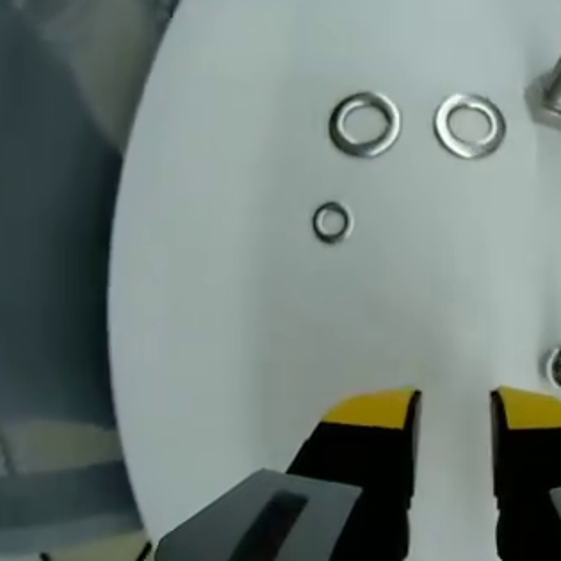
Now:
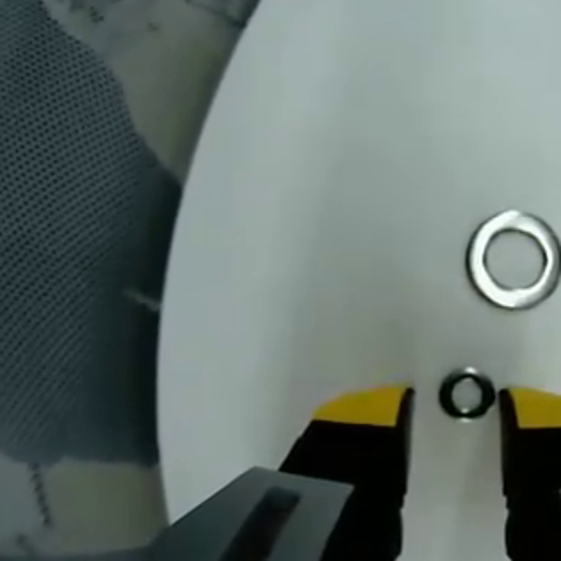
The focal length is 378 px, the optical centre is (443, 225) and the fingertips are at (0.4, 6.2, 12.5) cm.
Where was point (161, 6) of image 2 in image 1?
[107, 0]
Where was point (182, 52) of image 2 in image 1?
[123, 38]
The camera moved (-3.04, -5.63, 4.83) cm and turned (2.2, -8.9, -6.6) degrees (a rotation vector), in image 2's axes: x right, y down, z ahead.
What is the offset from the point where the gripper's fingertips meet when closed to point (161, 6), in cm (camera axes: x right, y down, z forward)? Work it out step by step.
In image 1: (107, 0)
Lens distortion: too large to triangulate
Depth ≈ 14.1 cm
Right of the camera ≈ -15.9 cm
Down from the camera ≈ -12.3 cm
Offset = (right, down, depth) - fingertips = (-15.9, -12.3, 14.1) - (0.4, 6.2, 12.5) = (-16.3, -18.5, 1.6) cm
Is that point where the fingertips would close? no
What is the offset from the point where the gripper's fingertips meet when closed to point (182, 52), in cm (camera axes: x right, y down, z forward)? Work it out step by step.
In image 1: (123, 38)
Lens distortion: too large to triangulate
Depth ≈ 16.2 cm
Right of the camera ≈ -14.9 cm
Down from the camera ≈ -9.9 cm
Offset = (right, down, depth) - fingertips = (-14.9, -9.9, 16.2) - (0.4, 6.2, 12.5) = (-15.3, -16.1, 3.7) cm
Is that point where the fingertips would close? no
